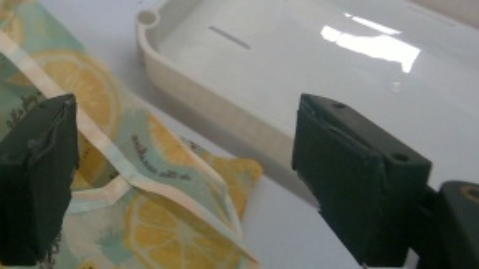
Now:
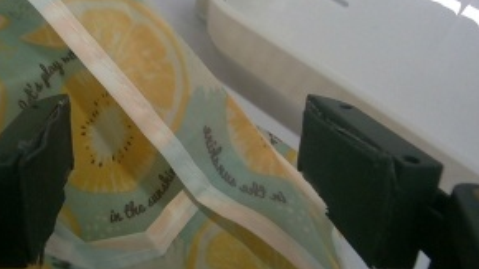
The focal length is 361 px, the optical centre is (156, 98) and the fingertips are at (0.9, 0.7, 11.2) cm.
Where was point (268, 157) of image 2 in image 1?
[180, 153]
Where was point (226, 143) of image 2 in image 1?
[149, 145]
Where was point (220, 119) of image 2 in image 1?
[144, 130]
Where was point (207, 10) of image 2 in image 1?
[144, 56]
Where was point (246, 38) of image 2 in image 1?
[171, 75]
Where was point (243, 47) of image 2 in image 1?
[170, 81]
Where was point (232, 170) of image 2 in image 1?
[153, 163]
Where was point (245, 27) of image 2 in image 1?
[168, 67]
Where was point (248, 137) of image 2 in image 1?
[165, 141]
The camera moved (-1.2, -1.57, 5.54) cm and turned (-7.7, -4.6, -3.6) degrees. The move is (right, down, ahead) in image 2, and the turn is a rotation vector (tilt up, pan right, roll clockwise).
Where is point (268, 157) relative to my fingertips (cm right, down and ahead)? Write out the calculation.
Same point in image 1: (180, 153)
Lens distortion: small
Without the rotation = (180, 153) rotated by (7.7, 4.6, 3.6) degrees = (207, 107)
Disparity in x = 207 − 268 = -61 px
Pixels from centre = 207 − 156 = 51 px
Depth = (focal length × move right − pixels from centre × move ahead) / disparity = (361 × (-1.2) − 51 × 5.54) / (-61) = (-433.2 − 282.54) / (-61) = -715.74 / (-61) = 11.7 cm
Right of the camera = (x − centre x) × depth / focal length = (268 − 156) × 11.7 / 361 = 3.6 cm
Down from the camera = (y − centre y) × depth / focal length = (157 − 98) × 11.7 / 361 = 1.9 cm
From the fingertips = (right, down, depth) − fingertips = (3.6, 1.9, 11.7) − (0.9, 0.7, 11.2) = (2.7, 1.2, 0.5) cm
Between the fingers? maybe
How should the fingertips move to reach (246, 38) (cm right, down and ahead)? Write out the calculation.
Same point in image 1: (171, 75)
Lens distortion: small
Without the rotation = (171, 75) rotated by (7.7, 4.6, 3.6) degrees = (204, 27)
Disparity in x = 204 − 246 = -42 px
Pixels from centre = 204 − 156 = 48 px
Depth = (focal length × move right − pixels from centre × move ahead) / disparity = (361 × (-1.2) − 48 × 5.54) / (-42) = (-433.2 − 265.92) / (-42) = -699.12 / (-42) = 16.6 cm
Right of the camera = (x − centre x) × depth / focal length = (246 − 156) × 16.6 / 361 = 4.1 cm
Down from the camera = (y − centre y) × depth / focal length = (38 − 98) × 16.6 / 361 = -2.8 cm
From the fingertips = (right, down, depth) − fingertips = (4.1, -2.8, 16.6) − (0.9, 0.7, 11.2) = (3.2, -3.5, 5.4) cm
Between the fingers? no
